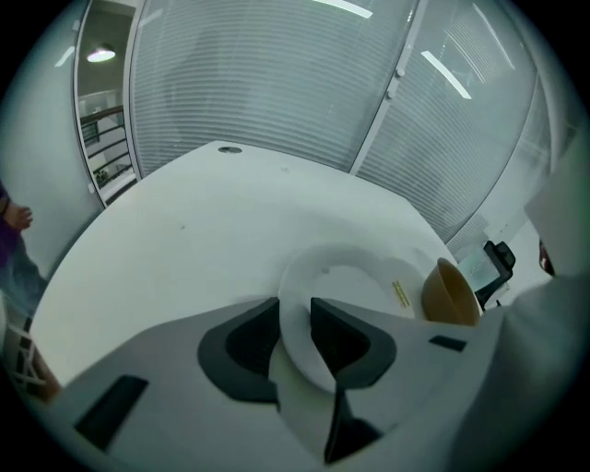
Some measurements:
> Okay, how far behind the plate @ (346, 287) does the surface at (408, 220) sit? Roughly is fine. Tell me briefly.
It's 0.21 meters farther away.
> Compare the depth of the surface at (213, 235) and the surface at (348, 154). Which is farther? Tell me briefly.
That's the surface at (348, 154).
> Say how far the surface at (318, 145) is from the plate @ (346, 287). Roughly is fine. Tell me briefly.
They're about 0.53 meters apart.
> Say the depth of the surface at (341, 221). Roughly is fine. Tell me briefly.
About 0.23 meters.
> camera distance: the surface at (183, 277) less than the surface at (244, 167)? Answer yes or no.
Yes.
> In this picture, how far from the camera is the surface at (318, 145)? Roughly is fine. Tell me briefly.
Around 0.48 meters.
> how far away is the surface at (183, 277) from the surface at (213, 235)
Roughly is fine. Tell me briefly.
My estimate is 0.06 meters.
